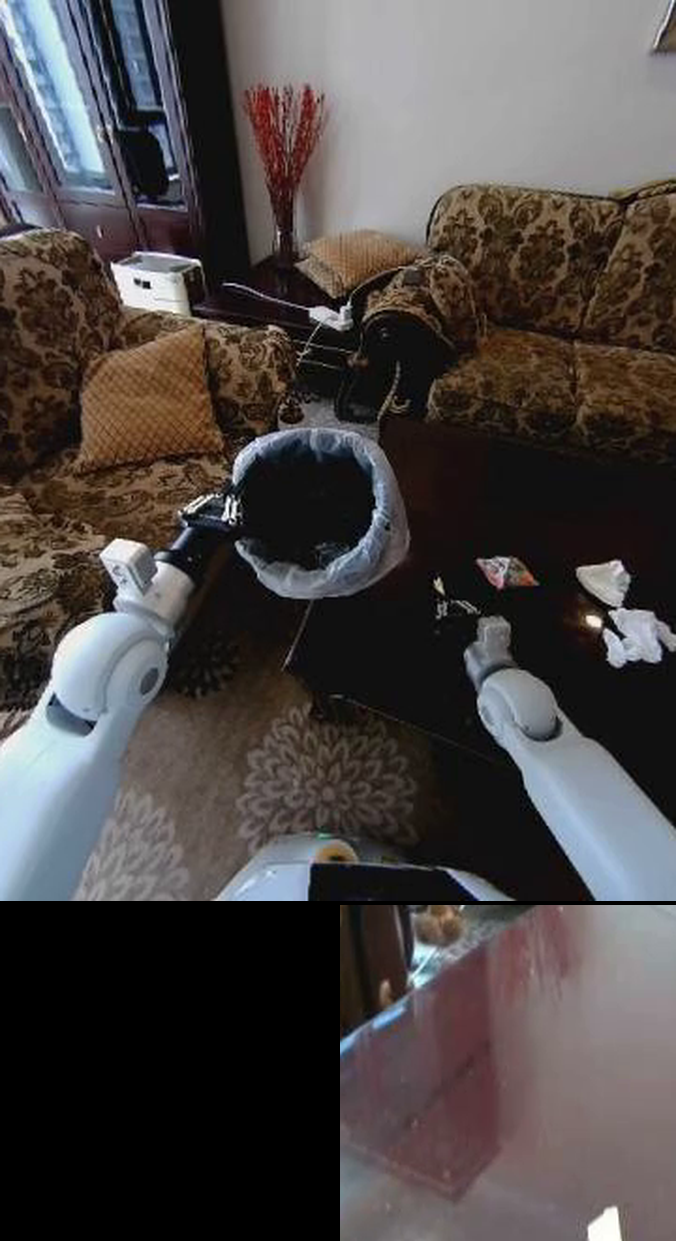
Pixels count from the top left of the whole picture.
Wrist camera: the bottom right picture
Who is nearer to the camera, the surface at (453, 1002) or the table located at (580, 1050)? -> the table located at (580, 1050)
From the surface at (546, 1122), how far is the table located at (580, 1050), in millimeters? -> approx. 67 mm
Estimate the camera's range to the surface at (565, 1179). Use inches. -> approx. 10.4 in
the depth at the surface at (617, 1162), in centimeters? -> approx. 27.0 cm
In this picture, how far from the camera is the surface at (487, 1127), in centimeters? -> approx. 30.2 cm
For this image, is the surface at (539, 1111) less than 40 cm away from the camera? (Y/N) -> Y
